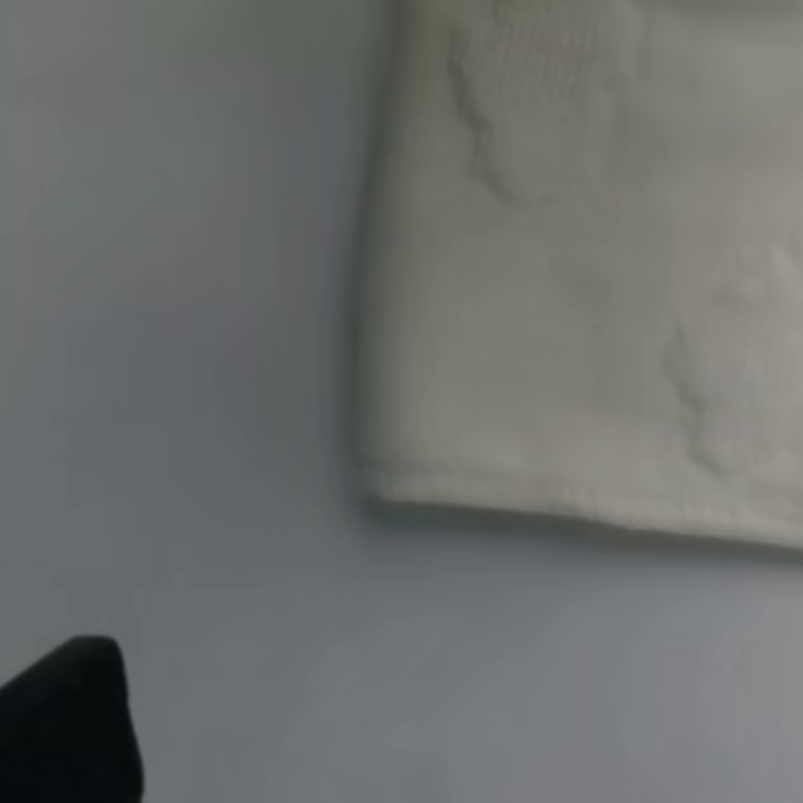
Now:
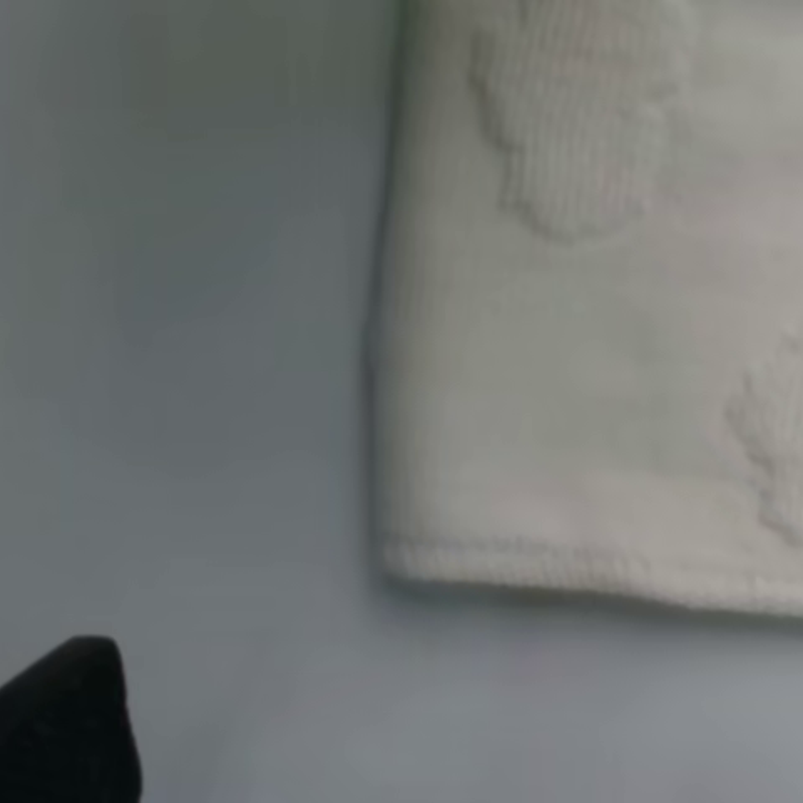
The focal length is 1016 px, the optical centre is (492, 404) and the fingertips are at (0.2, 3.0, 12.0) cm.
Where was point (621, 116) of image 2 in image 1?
[575, 99]
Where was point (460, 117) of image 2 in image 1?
[439, 97]
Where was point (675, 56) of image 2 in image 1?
[620, 50]
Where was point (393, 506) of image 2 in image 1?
[372, 435]
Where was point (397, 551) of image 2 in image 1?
[374, 474]
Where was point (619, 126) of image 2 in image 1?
[574, 108]
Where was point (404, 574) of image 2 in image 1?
[380, 496]
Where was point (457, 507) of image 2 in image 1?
[427, 438]
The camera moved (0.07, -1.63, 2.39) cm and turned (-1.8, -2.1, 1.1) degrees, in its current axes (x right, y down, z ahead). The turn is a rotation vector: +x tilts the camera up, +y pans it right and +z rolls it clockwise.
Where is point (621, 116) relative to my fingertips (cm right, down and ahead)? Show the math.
Match in image 1: (575, 99)
Lens distortion: small
Without the rotation = (575, 99) rotated by (1.8, 2.1, -1.1) degrees = (607, 61)
Shift in y = 61 − 116 = -55 px
Pixels from centre = 61 − 404 = -343 px
Depth = (focal length × move down − pixels from centre × move ahead) / shift = (1016 × (-1.63) − (-343) × 2.39) / (-55) = (-1656.08 − (-819.77)) / (-55) = -836.31 / (-55) = 15.2 cm
Right of the camera = (x − centre x) × depth / focal length = (621 − 492) × 15.2 / 1016 = 1.9 cm
Down from the camera = (y − centre y) × depth / focal length = (116 − 404) × 15.2 / 1016 = -4.3 cm
Offset = (right, down, depth) − fingertips = (1.9, -4.3, 15.2) − (0.2, 3.0, 12.0) = (1.7, -7.3, 3.2) cm
Would closing now pinch that exact spot? no
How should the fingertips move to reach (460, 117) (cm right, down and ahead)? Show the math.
Match in image 1: (439, 97)
Lens distortion: small
Without the rotation = (439, 97) rotated by (1.8, 2.1, -1.1) degrees = (470, 63)
Shift in y = 63 − 117 = -54 px
Pixels from centre = 63 − 404 = -341 px
Depth = (focal length × move down − pixels from centre × move ahead) / shift = (1016 × (-1.63) − (-341) × 2.39) / (-54) = (-1656.08 − (-814.99)) / (-54) = -841.09 / (-54) = 15.6 cm
Right of the camera = (x − centre x) × depth / focal length = (460 − 492) × 15.6 / 1016 = -0.5 cm
Down from the camera = (y − centre y) × depth / focal length = (117 − 404) × 15.6 / 1016 = -4.4 cm
Offset = (right, down, depth) − fingertips = (-0.5, -4.4, 15.6) − (0.2, 3.0, 12.0) = (-0.7, -7.4, 3.6) cm
Would closing now pinch that exact spot? no
